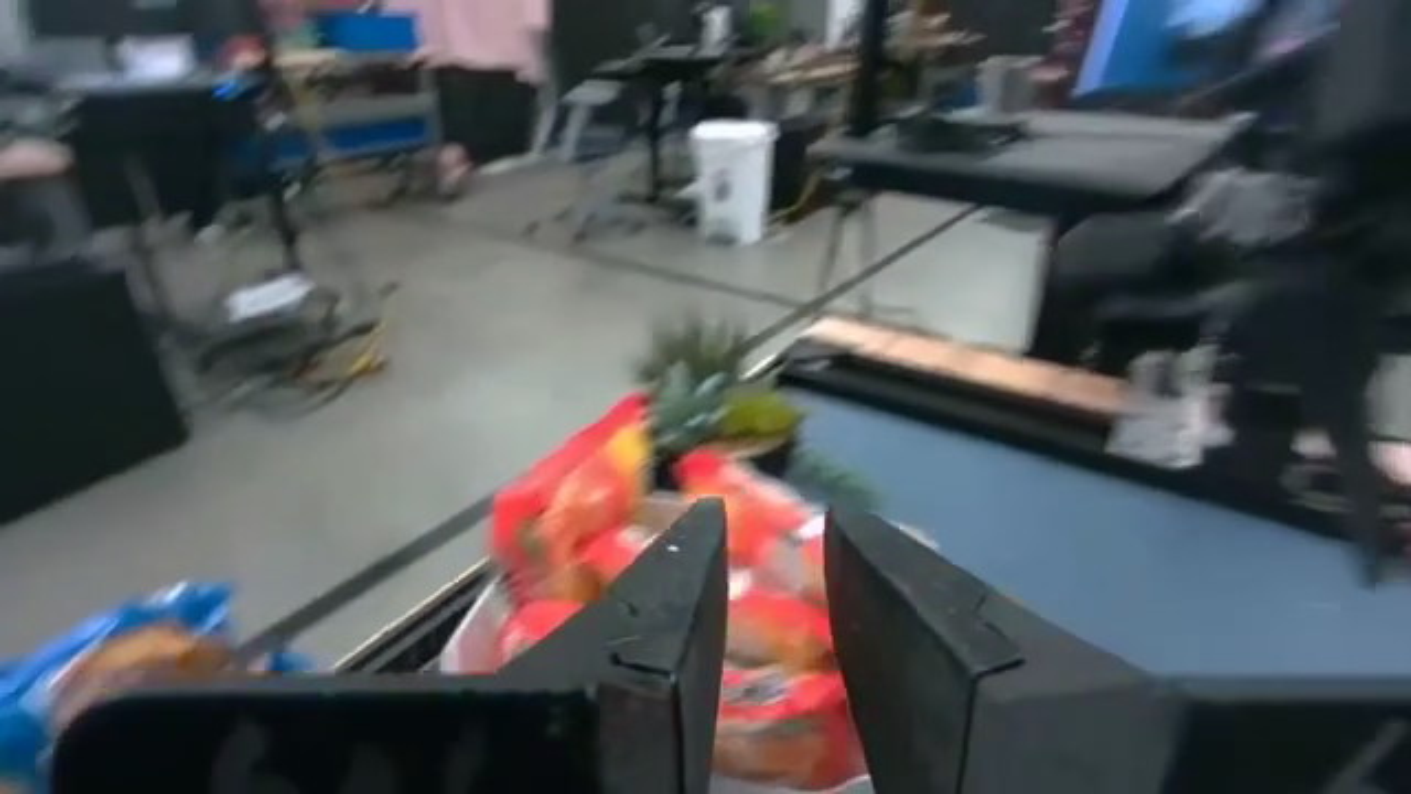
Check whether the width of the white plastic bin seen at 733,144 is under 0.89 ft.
no
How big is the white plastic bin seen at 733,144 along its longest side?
2.0 ft
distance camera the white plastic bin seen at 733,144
12.1 ft
